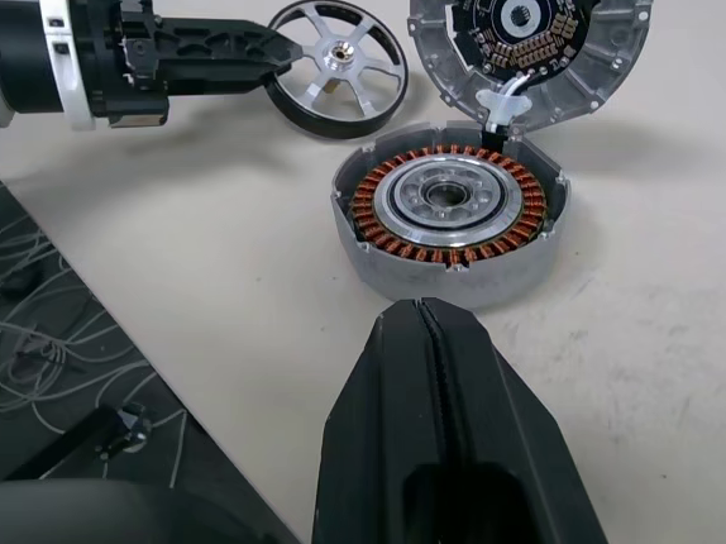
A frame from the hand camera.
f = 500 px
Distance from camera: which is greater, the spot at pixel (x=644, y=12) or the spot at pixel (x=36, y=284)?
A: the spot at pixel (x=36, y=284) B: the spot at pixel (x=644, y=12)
A: the spot at pixel (x=36, y=284)

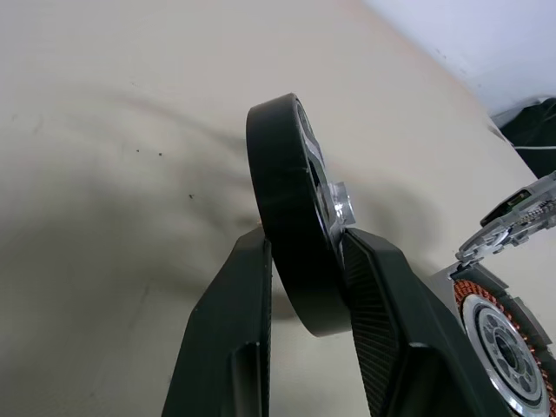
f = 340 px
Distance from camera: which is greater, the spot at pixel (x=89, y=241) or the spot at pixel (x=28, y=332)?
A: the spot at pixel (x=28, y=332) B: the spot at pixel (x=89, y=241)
B: the spot at pixel (x=89, y=241)

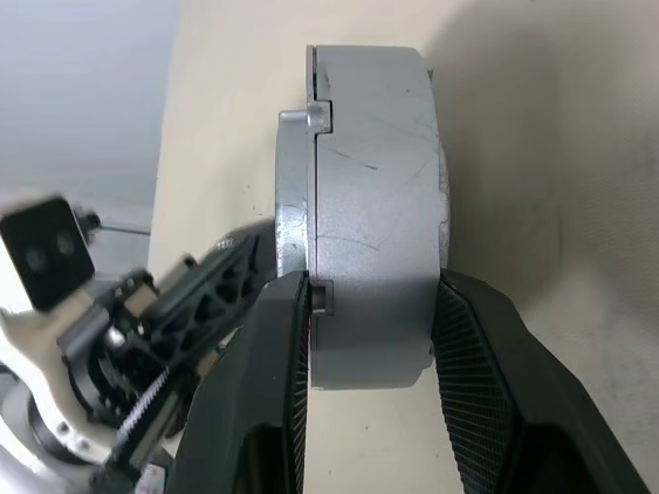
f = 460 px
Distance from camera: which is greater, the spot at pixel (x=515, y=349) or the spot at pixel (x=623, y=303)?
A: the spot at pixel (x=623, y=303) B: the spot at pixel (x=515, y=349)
A: the spot at pixel (x=623, y=303)

